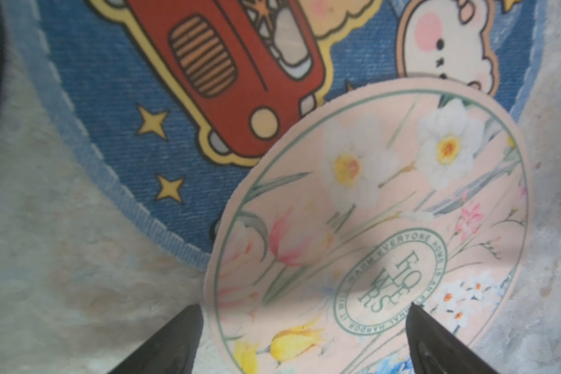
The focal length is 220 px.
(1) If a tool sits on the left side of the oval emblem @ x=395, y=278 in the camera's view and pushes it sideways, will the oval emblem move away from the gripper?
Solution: yes
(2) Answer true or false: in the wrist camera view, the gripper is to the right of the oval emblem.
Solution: false
